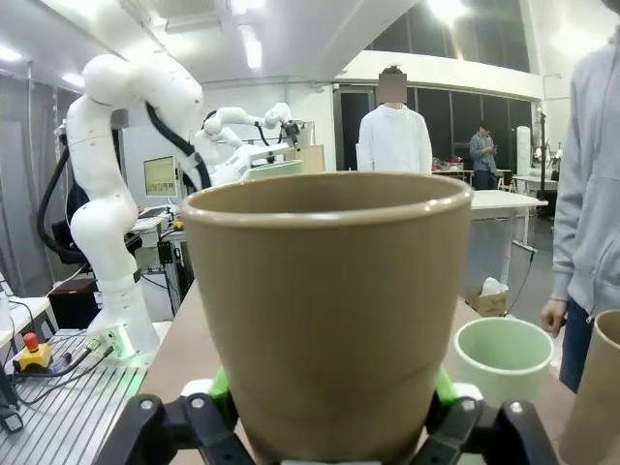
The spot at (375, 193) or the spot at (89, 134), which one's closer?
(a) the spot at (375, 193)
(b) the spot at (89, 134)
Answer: a
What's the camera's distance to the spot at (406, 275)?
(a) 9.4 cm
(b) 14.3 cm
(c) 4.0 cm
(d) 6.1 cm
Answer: d
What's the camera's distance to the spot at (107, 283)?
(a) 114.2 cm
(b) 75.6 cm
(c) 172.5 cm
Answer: b
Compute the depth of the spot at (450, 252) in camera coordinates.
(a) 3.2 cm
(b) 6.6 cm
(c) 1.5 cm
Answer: b
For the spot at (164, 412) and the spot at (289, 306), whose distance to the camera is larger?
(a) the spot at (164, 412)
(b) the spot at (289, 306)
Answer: a
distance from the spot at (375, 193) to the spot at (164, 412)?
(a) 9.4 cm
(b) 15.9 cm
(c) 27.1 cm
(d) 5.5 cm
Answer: a
